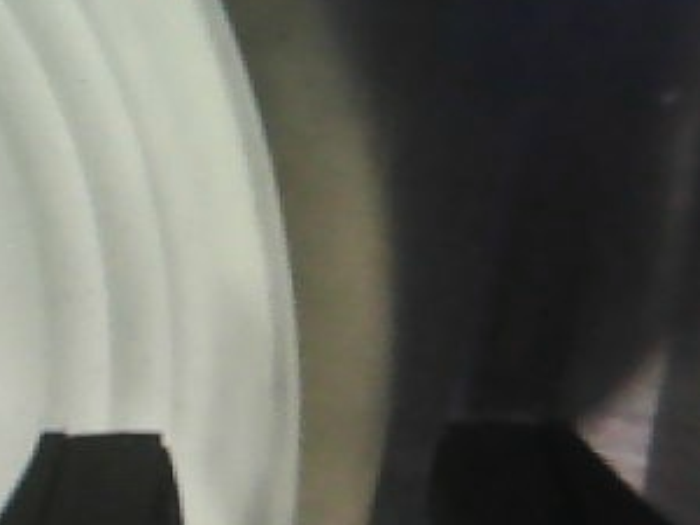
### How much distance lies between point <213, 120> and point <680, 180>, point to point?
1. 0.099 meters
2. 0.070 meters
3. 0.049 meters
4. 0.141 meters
3. 0.049 meters

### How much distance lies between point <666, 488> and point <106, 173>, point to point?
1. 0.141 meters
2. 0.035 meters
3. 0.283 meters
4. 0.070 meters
4. 0.070 meters

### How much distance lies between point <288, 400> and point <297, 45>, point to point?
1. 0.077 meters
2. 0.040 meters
2. 0.040 meters

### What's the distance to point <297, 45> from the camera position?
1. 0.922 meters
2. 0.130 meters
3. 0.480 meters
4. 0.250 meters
2. 0.130 meters

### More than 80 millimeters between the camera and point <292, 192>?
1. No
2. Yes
2. Yes

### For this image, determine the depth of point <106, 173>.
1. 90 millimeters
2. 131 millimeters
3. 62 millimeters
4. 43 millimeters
2. 131 millimeters

